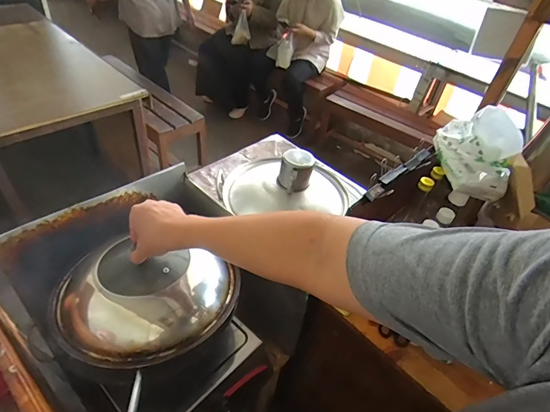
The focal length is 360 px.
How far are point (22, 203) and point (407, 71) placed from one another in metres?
2.304

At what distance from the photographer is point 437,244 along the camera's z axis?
0.298 m

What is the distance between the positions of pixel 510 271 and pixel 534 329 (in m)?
0.038

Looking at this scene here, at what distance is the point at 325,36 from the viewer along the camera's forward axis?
2.686 metres

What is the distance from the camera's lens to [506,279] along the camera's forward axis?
242 mm

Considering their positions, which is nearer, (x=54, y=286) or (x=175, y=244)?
(x=175, y=244)

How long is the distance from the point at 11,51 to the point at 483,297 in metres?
2.193

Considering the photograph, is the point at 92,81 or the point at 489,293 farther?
the point at 92,81

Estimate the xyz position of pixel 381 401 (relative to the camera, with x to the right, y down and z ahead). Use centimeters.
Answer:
(25.0, 46.0, 84.1)

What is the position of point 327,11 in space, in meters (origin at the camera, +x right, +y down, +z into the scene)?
(0.372, -1.377, 2.524)

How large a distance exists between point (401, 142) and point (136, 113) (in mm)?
1612

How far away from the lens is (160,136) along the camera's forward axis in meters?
2.008

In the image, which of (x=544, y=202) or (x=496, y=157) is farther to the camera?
(x=544, y=202)

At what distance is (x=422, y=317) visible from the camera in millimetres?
292

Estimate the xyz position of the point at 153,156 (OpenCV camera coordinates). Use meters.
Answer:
(-0.728, -0.298, 2.144)

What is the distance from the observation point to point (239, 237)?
0.446 m

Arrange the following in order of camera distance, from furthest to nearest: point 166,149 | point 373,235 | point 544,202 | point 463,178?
point 166,149, point 544,202, point 463,178, point 373,235

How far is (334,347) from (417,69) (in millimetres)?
2095

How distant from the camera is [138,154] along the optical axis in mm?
1744

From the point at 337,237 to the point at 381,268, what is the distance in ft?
0.232

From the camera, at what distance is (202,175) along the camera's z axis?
4.065 feet

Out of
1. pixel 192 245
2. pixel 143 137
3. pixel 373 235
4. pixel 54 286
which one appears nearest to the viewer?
pixel 373 235

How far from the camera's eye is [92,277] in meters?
0.626
